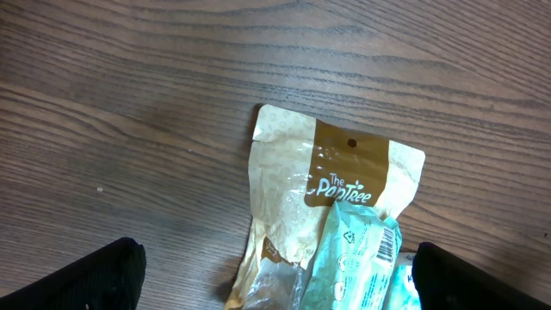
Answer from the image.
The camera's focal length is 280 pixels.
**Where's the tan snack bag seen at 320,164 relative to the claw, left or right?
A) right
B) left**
A

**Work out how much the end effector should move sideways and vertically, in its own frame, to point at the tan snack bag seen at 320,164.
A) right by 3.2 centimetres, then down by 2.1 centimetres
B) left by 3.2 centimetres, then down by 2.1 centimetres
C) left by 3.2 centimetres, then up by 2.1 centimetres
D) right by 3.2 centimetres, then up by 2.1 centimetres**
A

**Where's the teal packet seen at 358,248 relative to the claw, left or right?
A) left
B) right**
B

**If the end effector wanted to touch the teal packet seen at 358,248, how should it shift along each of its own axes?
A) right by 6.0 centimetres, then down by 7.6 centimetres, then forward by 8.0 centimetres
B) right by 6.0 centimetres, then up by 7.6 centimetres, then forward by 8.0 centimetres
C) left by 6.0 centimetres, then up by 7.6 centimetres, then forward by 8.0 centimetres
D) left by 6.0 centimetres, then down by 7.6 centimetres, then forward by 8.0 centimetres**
A

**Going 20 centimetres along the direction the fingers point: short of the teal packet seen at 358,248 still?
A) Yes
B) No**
B

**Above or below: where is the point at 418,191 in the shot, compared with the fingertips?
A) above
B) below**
A

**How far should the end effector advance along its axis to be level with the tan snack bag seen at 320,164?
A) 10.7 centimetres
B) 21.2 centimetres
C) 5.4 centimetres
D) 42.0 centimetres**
A

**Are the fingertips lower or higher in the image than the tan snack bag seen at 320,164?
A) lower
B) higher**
A

